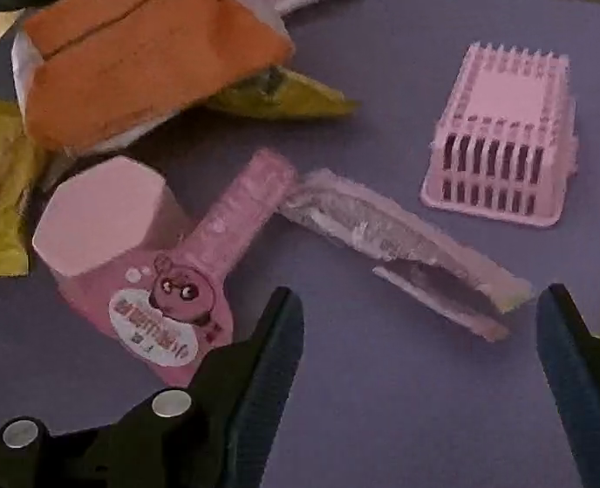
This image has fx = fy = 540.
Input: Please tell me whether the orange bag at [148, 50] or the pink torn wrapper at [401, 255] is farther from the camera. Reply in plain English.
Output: The orange bag, by depth.
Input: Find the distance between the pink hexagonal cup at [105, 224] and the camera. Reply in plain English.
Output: The pink hexagonal cup at [105, 224] sits about 20.3 cm away.
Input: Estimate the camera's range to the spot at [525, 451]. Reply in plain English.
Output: About 14.8 cm.
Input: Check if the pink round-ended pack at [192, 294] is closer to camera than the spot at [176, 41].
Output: yes
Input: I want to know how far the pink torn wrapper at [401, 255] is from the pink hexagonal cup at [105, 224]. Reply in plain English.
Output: 11.4 cm
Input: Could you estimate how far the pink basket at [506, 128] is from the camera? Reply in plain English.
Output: 19.0 cm from the camera.
